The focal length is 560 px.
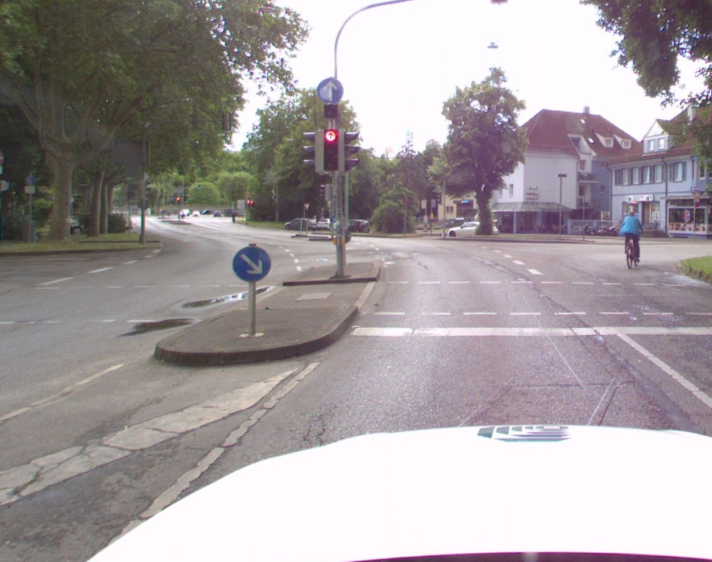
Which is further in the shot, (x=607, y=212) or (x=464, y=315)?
(x=607, y=212)

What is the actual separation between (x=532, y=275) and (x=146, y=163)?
24184 mm

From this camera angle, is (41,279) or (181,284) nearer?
(181,284)

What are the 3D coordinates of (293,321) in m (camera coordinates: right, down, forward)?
(-0.70, 0.50, 7.82)

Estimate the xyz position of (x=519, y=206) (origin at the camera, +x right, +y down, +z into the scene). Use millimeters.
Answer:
(16997, -7475, 56163)

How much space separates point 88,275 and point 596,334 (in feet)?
50.4

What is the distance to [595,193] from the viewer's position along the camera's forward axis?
2265 inches

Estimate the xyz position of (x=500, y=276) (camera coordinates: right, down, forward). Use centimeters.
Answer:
(352, -6, 1334)

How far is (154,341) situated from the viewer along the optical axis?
8129 millimetres

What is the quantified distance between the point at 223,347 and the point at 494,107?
33162mm

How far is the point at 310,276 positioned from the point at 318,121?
64830 mm

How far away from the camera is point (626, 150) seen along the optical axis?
50435 mm

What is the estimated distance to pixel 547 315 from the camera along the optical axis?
813 cm

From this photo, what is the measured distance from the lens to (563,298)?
9.76 meters

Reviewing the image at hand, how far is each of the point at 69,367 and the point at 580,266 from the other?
1318cm

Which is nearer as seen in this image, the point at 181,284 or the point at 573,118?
the point at 181,284

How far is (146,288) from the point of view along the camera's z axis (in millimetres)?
14247

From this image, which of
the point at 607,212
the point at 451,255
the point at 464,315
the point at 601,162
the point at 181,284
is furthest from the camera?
the point at 601,162

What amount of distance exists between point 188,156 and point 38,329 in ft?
139

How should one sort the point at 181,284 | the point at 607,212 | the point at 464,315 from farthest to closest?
the point at 607,212 > the point at 181,284 > the point at 464,315

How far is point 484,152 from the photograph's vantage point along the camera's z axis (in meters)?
37.1

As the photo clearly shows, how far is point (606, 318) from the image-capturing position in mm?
7657

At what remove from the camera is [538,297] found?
992 cm
